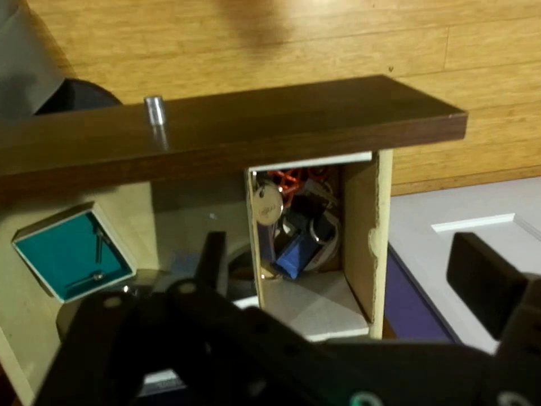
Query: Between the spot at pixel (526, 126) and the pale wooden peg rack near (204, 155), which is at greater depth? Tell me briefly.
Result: I can't spot any pale wooden peg rack.
